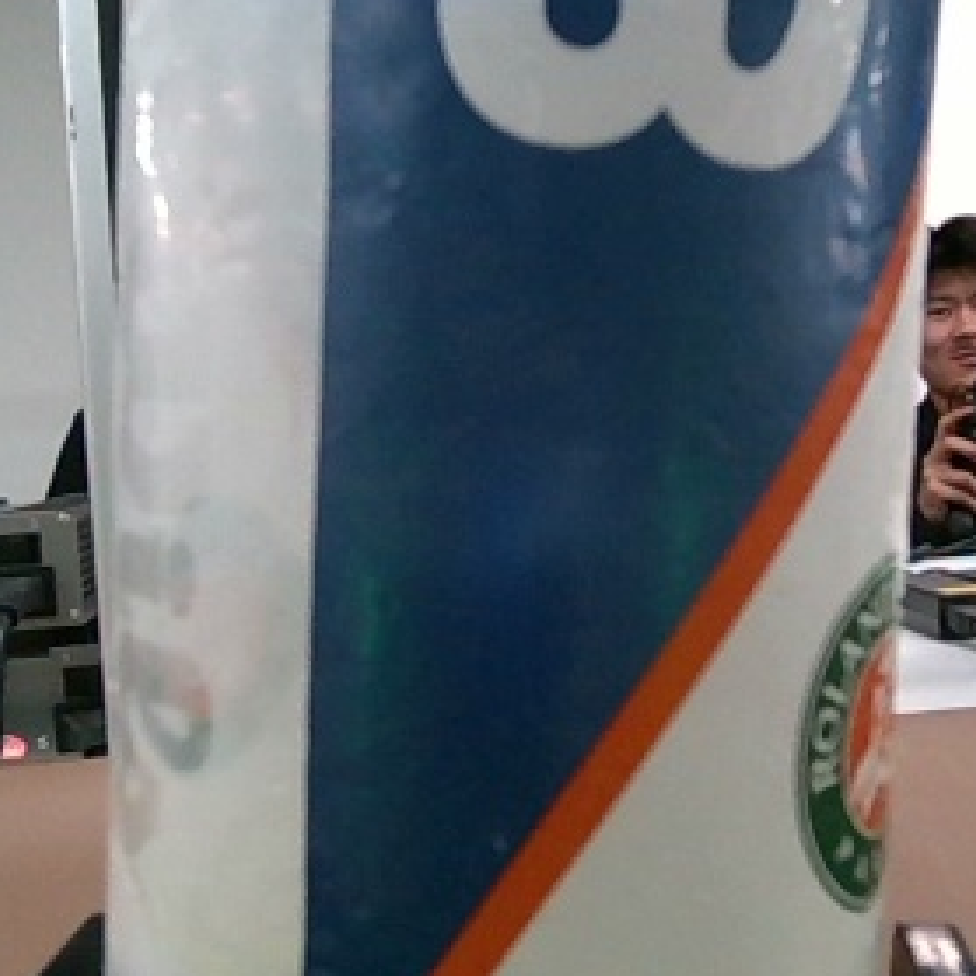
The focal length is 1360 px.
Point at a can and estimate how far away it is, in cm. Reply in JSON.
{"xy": [529, 456], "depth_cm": 9.2}
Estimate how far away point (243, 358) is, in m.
0.096
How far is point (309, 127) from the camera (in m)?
0.092
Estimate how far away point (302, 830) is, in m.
0.097
